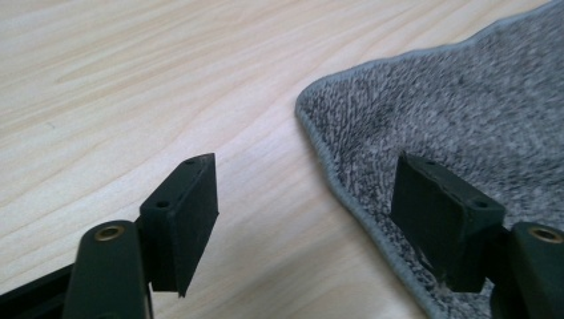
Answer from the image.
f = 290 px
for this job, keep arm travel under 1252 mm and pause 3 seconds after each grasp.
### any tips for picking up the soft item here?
pinch it gently near the corner or edge and lift slowly so it doesn't slip or bunch up.

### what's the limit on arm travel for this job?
arm travel has to stay under 1252 mm.

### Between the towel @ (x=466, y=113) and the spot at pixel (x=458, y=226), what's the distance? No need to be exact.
about 0.11 metres

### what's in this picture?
a grey cloth with a blue-grey edge lies on a light wood-grain surface, with two black gripper fingers in the foreground.

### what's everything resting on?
a light wood-grain surface

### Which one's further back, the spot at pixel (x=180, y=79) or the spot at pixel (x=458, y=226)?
the spot at pixel (x=180, y=79)

